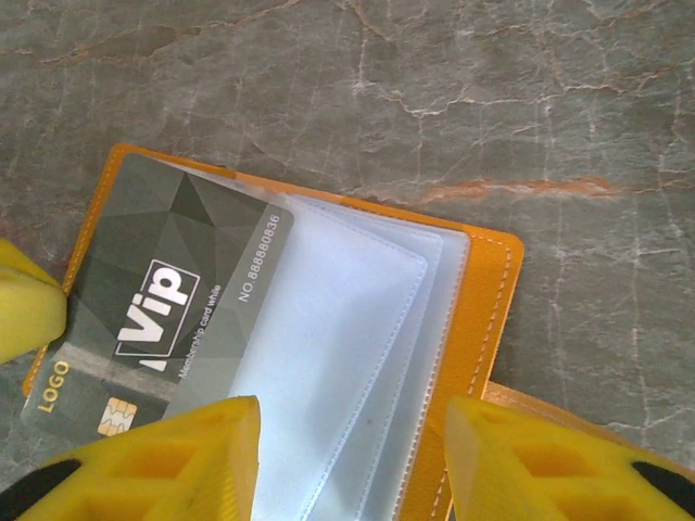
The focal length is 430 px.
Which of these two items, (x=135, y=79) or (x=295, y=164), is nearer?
(x=295, y=164)

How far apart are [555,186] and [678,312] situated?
4.5 cm

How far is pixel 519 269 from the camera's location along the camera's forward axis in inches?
4.70

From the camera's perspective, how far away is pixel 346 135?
5.84 inches

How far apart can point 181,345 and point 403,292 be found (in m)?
0.067

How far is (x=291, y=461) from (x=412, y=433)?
0.115ft

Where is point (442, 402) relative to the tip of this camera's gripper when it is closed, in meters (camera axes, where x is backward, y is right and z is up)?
(-0.020, 0.024, -0.004)

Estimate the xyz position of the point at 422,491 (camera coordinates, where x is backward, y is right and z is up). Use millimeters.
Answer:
(-110, 18, -61)

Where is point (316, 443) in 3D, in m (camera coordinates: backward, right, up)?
(-0.119, -0.010, -0.052)

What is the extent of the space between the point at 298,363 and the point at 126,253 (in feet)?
0.200

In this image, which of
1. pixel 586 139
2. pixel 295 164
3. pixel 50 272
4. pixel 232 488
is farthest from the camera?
pixel 50 272

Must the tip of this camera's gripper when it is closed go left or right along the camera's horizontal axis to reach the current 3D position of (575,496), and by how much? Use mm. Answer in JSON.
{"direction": "right", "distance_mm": 30}

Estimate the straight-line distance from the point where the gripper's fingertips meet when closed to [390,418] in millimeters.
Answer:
27

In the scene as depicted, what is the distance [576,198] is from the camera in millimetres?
120

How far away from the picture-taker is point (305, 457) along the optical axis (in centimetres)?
11.9

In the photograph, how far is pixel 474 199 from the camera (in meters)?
0.129

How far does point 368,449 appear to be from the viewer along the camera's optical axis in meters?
0.116

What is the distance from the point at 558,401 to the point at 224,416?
0.085 m

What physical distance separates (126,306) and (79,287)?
1.6 cm

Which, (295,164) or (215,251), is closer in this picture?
(215,251)

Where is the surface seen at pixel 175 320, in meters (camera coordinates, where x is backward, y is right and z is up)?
(-0.125, -0.052, -0.019)

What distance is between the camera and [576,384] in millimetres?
110

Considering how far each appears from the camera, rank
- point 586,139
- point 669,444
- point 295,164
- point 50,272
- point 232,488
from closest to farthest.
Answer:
point 232,488 < point 669,444 < point 586,139 < point 295,164 < point 50,272

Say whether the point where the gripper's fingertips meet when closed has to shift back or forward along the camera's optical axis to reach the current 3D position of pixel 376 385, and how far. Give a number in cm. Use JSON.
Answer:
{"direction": "forward", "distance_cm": 2.6}

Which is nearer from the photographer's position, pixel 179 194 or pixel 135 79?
pixel 179 194

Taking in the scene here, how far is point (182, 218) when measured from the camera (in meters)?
0.126

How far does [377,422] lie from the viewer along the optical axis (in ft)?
0.384
